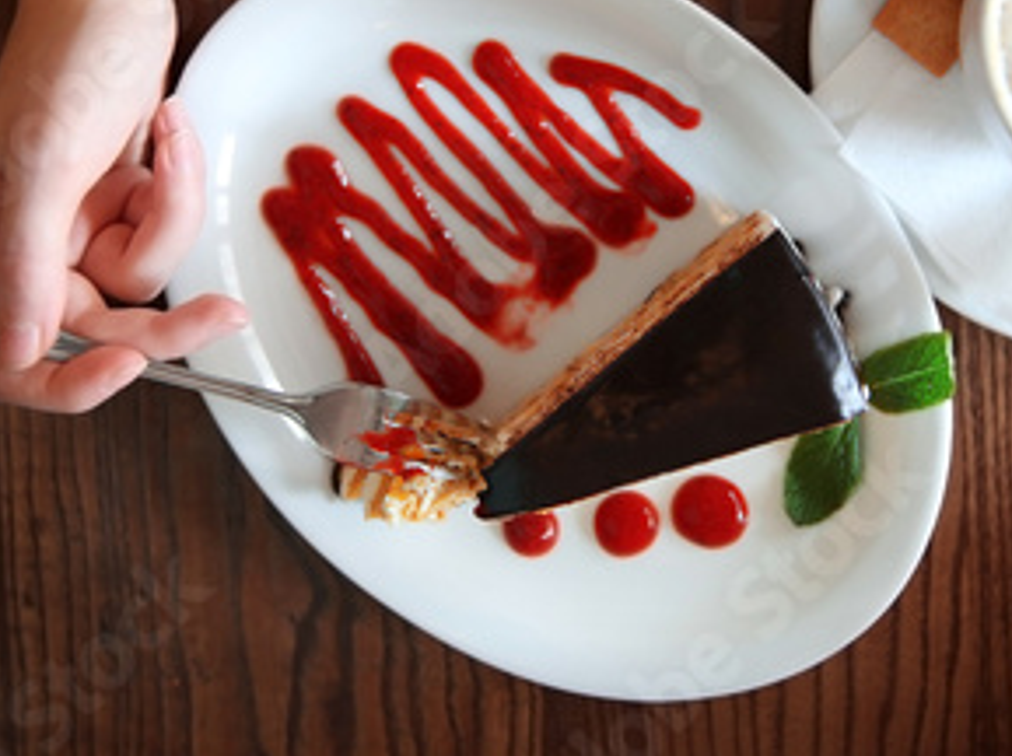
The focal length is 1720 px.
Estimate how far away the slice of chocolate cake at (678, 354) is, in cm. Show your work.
Opposite edges: (475, 506), (864, 388)
Actual span ≈ 11.2 cm
Span in pixels = √((864 − 475)² + (506 − 388)²) = 407 px
Distance from the camera = focal length × actual span ÷ span in pixels = 1720 × 11.2 ÷ 407 = 47.3 cm
